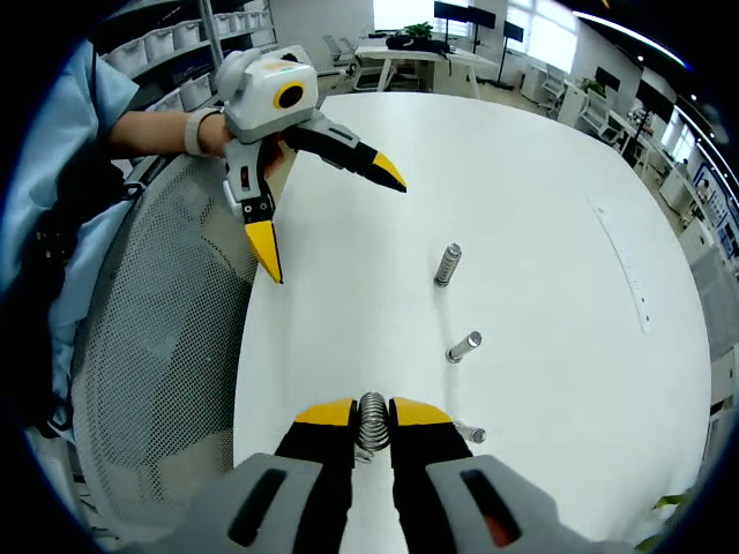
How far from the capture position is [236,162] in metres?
0.162

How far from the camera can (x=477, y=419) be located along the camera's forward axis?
0.620ft

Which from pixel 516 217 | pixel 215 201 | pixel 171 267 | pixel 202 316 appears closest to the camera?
pixel 171 267

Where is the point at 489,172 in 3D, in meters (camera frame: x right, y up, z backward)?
(0.196, 0.193, -0.351)

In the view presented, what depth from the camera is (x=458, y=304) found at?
9.63 inches

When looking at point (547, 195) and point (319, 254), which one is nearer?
point (319, 254)

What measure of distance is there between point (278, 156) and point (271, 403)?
0.254 meters

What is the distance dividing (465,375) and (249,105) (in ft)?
0.972

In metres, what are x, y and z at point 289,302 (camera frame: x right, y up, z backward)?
(-0.092, -0.019, -0.252)

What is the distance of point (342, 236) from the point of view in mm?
292

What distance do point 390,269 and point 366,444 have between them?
0.199 meters

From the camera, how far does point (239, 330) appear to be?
0.907ft

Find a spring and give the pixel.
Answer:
(370,419)

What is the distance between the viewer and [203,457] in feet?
0.516

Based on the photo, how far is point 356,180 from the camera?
0.342 meters

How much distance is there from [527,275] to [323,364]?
254 millimetres

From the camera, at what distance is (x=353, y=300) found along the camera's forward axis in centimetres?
25.1

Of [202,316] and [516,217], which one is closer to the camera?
[202,316]
